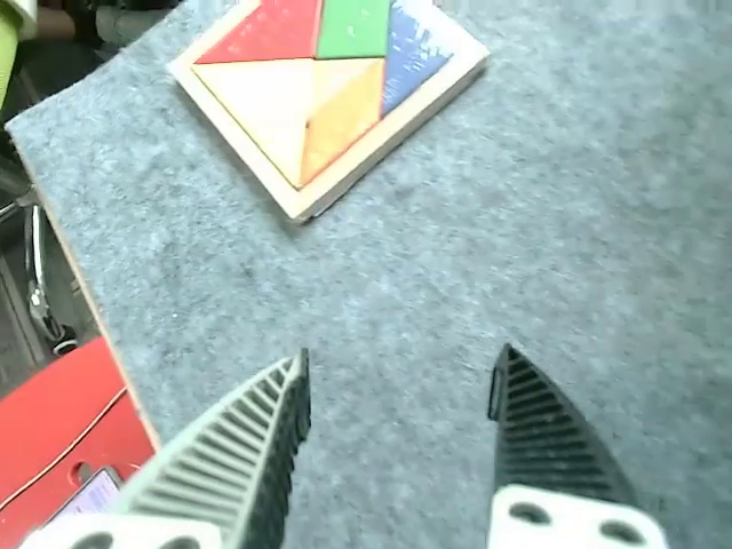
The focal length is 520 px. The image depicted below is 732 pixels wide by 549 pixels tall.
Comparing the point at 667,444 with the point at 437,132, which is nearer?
the point at 667,444

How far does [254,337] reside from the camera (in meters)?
0.24

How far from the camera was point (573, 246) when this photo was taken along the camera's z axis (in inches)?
8.70

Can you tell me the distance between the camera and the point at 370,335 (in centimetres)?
22.9

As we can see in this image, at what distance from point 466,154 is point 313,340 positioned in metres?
0.11

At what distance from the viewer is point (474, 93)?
0.26 metres

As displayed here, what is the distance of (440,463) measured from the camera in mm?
208

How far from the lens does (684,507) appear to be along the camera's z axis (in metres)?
0.19

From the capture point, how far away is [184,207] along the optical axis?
0.889ft

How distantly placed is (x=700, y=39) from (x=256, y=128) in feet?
0.69

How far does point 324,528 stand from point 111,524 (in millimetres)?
154

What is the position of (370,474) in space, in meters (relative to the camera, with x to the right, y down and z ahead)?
(0.005, 0.080, 0.213)

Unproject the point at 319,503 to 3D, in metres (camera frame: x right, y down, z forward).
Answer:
(-0.015, 0.093, 0.214)

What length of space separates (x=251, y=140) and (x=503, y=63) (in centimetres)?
13.2

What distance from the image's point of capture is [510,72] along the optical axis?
253mm

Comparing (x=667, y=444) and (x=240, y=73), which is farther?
(x=240, y=73)

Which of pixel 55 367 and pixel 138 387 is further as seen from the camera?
pixel 55 367

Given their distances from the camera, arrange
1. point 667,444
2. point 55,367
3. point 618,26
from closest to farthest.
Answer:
point 667,444 → point 618,26 → point 55,367

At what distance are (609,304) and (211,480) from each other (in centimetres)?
17.9

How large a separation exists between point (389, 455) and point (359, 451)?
0.01 meters

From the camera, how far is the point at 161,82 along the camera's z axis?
300 millimetres

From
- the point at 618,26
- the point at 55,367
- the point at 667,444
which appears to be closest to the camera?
the point at 667,444

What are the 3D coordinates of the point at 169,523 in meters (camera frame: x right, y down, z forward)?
(-0.027, 0.035, 0.075)
